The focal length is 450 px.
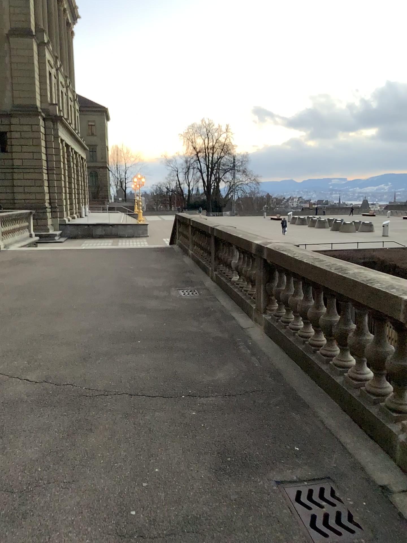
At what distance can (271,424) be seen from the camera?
3273mm

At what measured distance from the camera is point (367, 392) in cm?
324

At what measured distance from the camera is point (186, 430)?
312 cm

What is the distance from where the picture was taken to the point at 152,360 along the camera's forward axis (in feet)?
14.4

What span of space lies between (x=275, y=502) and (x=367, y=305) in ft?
4.81

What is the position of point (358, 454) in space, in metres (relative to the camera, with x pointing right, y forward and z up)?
(1.00, 2.91, -1.21)

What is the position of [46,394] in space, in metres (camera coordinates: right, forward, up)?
(-1.23, 3.57, -1.02)

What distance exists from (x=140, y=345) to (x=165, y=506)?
8.20 ft

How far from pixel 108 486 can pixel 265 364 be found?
7.34ft

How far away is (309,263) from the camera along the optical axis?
3992 millimetres

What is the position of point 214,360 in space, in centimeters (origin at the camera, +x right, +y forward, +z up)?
(11, 447, -94)

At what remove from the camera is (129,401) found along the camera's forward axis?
3518 mm

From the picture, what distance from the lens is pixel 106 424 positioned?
316 cm

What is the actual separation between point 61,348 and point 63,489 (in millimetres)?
2327

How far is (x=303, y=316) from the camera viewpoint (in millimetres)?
4586

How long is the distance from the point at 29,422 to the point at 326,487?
2.00 m

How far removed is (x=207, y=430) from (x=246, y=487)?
61cm

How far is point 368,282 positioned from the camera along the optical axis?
123 inches
